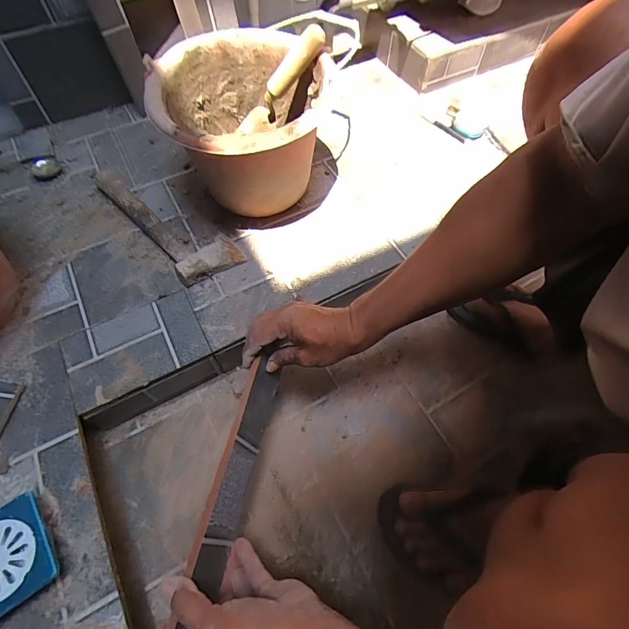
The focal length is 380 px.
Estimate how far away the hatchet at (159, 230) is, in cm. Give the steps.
Opposite edges: (104, 171), (202, 280)
Real span ≈ 25.4 cm
Span in the image = √((202 - 104)² + (280 - 171)²) = 147 px
Depth = focal length · real span / span in the image = 380 · 25.4 / 147 = 65.7 cm
